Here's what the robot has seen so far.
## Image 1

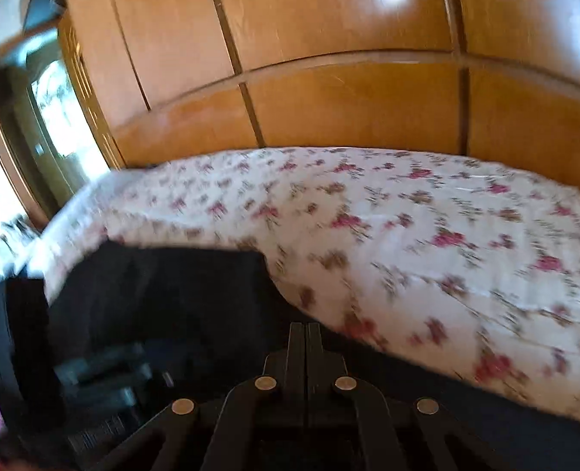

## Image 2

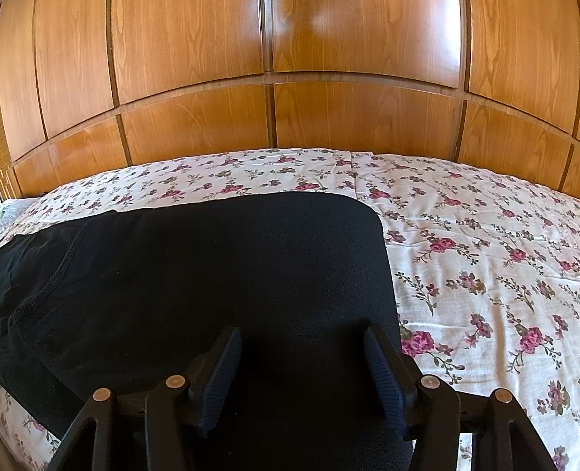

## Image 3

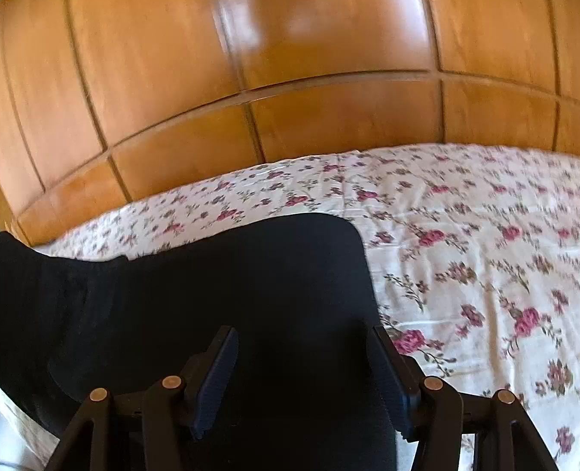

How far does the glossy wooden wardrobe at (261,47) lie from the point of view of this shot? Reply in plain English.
16.3 in.
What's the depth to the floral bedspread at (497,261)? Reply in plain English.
Looks like 7.5 in.
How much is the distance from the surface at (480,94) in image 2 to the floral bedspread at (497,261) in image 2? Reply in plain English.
16.4 in
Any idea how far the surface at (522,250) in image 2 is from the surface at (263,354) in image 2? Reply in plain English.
Around 12.0 in.
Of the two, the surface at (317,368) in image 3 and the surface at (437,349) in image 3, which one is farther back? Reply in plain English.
The surface at (437,349) in image 3, by depth.
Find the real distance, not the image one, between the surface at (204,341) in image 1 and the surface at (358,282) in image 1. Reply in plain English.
Roughly 4.7 in.
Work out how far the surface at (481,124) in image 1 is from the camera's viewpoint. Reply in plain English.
I'd say 11.6 in.
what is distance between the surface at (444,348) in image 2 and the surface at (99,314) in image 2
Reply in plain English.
Roughly 9.0 in.
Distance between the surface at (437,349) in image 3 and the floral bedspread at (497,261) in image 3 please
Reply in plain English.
Estimated: 4.6 in.
